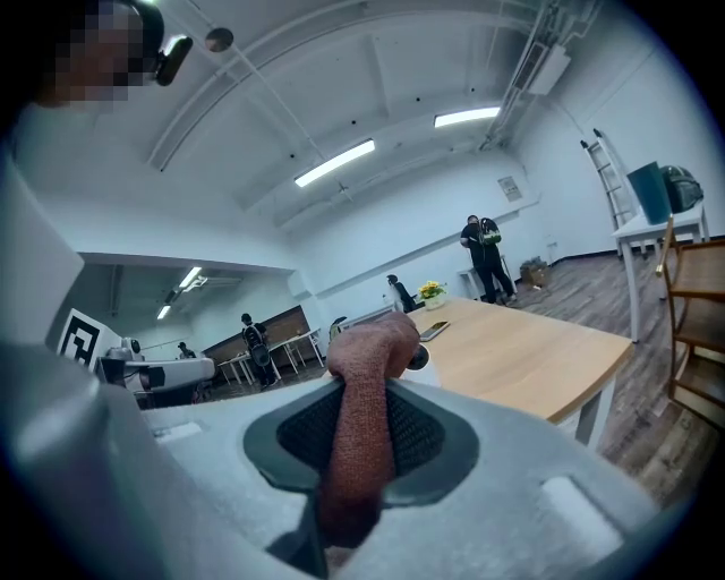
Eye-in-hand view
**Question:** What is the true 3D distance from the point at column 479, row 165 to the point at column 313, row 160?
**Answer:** 3.36 m

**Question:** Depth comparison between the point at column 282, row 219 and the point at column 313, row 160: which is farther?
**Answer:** the point at column 282, row 219

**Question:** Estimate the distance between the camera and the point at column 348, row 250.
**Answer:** 3.42 m

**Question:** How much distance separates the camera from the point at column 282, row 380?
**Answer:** 3.16 m

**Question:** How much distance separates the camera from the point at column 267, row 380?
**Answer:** 2.98 m

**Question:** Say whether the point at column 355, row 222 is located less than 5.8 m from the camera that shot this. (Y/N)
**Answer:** Y

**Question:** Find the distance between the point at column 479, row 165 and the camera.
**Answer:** 2.77 m

